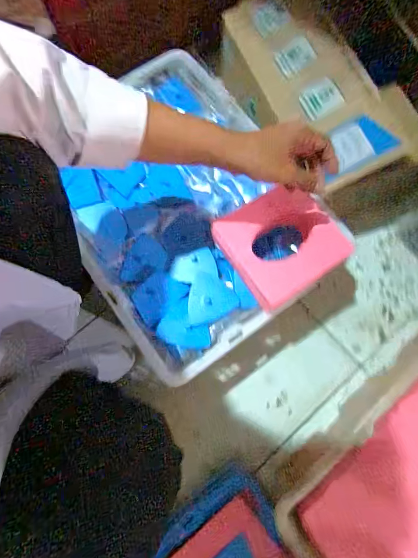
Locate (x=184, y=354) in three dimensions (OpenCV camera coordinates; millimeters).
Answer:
(-35, 108, 451)

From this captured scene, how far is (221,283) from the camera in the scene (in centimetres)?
48.7

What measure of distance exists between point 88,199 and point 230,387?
410mm

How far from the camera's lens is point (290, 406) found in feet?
1.839

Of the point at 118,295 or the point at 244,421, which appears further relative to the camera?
the point at 244,421

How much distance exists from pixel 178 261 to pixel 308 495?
359 millimetres

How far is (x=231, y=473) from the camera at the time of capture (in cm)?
51.6

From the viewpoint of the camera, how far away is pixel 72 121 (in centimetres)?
27.7

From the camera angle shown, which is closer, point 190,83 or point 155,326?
point 155,326

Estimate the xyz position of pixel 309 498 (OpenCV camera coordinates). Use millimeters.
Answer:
(126, 274, 393)

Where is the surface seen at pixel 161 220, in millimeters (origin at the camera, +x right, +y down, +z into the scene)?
(-77, -95, 516)

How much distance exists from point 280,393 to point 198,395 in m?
0.148

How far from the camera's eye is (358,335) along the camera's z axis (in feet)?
1.958

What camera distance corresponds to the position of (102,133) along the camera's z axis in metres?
0.285

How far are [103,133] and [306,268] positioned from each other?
0.969ft

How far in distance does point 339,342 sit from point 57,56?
58.3cm

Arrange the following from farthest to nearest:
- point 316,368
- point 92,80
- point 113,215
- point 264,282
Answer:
point 316,368
point 113,215
point 264,282
point 92,80

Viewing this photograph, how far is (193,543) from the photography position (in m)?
0.468

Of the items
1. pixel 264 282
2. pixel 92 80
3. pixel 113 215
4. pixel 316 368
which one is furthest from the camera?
pixel 316 368

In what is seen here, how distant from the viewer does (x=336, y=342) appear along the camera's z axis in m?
0.591

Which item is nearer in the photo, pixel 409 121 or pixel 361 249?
pixel 409 121

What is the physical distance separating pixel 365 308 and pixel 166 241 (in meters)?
0.401

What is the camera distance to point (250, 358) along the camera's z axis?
0.591 m
